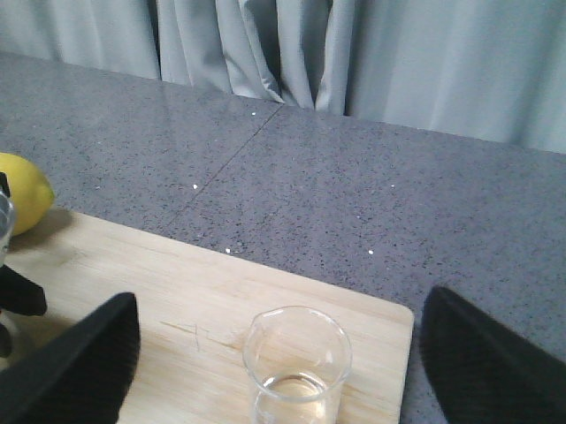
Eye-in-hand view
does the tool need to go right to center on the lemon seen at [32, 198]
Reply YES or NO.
NO
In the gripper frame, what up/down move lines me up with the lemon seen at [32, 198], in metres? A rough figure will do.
0.04 metres down.
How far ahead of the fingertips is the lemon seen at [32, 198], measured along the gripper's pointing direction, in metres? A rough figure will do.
About 0.20 metres.
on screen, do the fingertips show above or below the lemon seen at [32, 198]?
Below.
